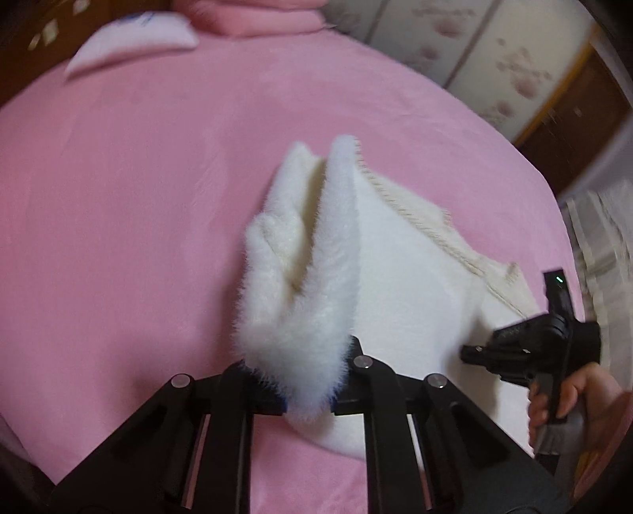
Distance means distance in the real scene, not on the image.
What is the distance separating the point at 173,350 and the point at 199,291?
0.197ft

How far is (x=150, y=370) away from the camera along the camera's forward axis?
0.523 feet

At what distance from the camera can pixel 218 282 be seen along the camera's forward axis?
0.698ft

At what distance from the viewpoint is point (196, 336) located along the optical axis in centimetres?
18.6

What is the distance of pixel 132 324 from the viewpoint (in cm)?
17.2

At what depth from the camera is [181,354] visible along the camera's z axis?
175 mm

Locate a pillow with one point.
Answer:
(131, 43)

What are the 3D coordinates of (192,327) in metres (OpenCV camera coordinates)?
(-0.108, 0.062, 0.188)

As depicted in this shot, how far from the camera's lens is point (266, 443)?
0.154 meters

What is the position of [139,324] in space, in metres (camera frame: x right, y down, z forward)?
(-0.161, 0.062, 0.174)

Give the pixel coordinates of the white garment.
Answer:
[403,285]

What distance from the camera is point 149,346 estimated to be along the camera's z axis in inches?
6.63

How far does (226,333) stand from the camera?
19.4 cm

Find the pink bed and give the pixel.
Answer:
(138, 206)
